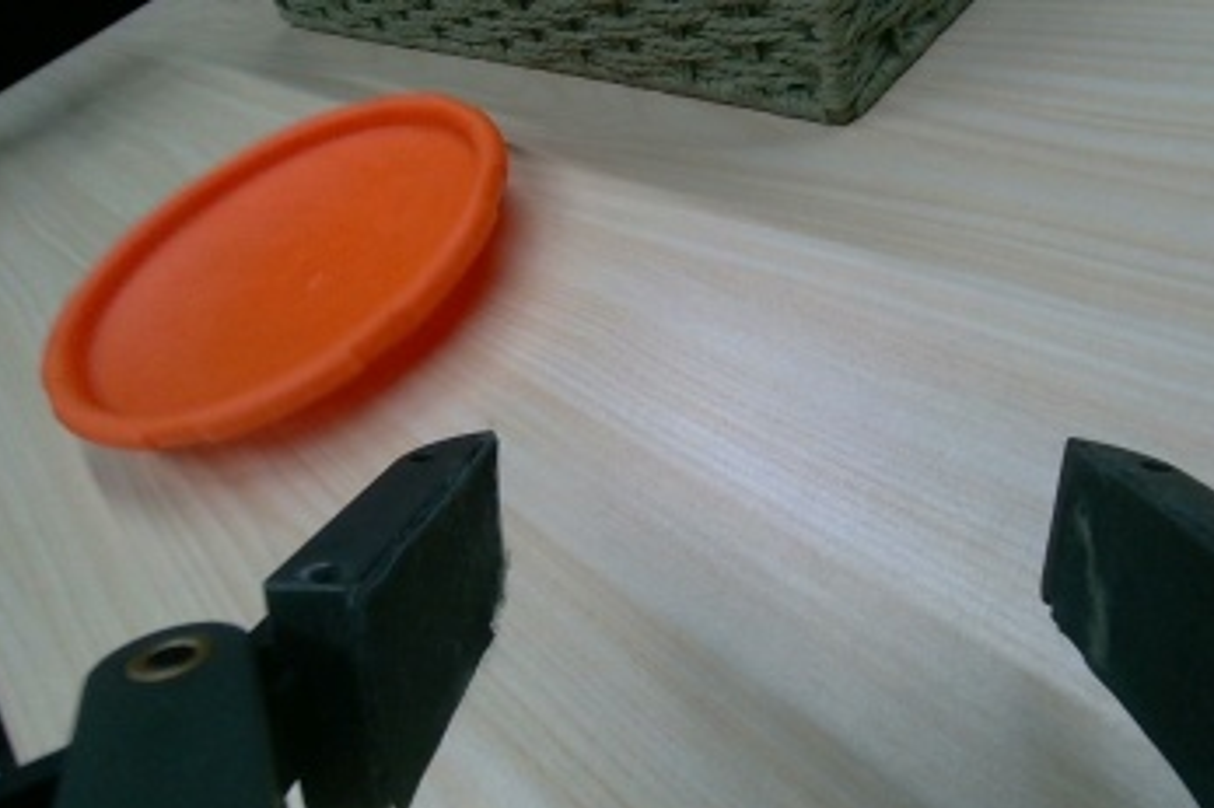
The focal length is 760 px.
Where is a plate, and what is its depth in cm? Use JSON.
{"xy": [281, 271], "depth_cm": 25.3}
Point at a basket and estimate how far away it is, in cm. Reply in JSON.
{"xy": [659, 43], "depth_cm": 24.1}
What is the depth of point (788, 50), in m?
0.209
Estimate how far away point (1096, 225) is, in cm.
17.0
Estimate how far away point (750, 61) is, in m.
0.221
